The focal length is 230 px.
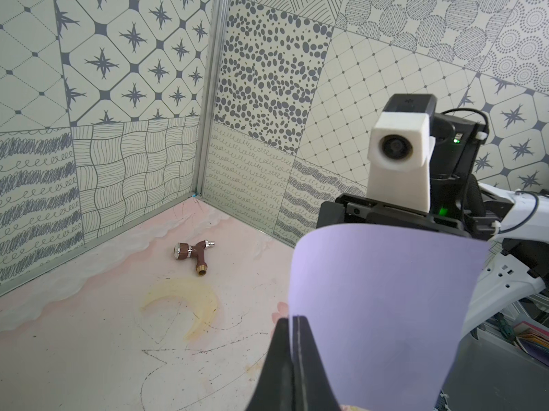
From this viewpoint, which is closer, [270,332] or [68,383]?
[68,383]

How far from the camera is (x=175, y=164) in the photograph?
0.79m

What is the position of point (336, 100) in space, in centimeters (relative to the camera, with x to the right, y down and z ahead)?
(17.8, -28.0, 64.0)

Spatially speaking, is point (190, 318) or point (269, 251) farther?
point (269, 251)

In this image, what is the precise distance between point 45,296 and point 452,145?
27.15 inches

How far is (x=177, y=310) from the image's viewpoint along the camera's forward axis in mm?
513

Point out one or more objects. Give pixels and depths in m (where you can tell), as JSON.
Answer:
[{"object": "sheet", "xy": [383, 313]}, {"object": "small brown tap fitting", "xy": [192, 253], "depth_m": 0.627}]

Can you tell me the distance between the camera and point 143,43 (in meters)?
0.54

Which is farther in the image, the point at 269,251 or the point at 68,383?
the point at 269,251

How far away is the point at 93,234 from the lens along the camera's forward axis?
61.9 cm

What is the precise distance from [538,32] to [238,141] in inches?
30.83

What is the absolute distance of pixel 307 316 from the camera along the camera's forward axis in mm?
98

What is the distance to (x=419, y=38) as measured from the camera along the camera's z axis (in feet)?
1.69

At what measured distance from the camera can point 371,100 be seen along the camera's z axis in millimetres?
603

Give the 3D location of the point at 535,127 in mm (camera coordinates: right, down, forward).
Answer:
(615, -171, 494)

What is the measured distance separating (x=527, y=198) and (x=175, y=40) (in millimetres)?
773

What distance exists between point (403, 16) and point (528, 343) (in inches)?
37.08

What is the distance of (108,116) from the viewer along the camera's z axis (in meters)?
0.53
